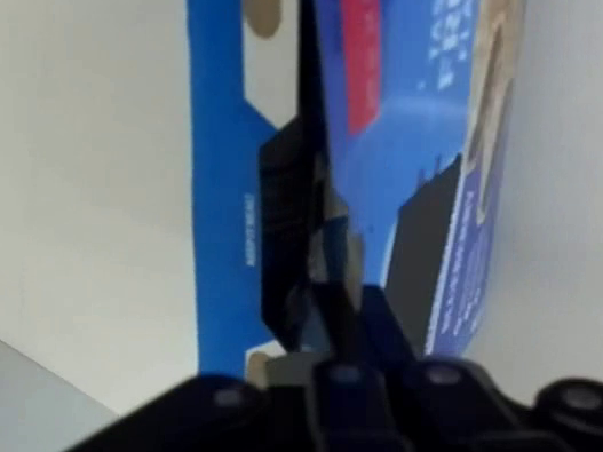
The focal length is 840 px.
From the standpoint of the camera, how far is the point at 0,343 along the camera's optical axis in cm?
44.0

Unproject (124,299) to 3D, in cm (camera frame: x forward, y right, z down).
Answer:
(41.0, -8.9, 3.7)

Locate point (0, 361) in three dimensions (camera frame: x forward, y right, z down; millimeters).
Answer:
(428, -160, 72)

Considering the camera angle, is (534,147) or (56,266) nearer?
(534,147)

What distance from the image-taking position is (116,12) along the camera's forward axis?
370 millimetres

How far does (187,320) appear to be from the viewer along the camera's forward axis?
40.1 cm

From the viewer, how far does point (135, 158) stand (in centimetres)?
38.7

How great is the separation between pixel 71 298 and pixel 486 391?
1.072 ft

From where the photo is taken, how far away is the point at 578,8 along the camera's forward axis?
12.38 inches

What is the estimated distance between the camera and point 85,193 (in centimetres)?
40.1

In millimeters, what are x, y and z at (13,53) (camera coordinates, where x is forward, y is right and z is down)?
(393, -139, -84)

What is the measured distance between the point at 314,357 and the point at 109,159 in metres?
0.274

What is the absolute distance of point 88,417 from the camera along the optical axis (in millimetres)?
419

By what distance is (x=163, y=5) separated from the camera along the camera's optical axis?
1.189 feet

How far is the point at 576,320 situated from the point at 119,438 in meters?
0.268

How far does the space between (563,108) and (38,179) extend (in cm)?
24.2

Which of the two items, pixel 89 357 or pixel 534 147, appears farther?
pixel 89 357

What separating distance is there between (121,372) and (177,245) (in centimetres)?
8.1

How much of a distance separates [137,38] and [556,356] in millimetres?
221

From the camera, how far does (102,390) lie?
0.431 m
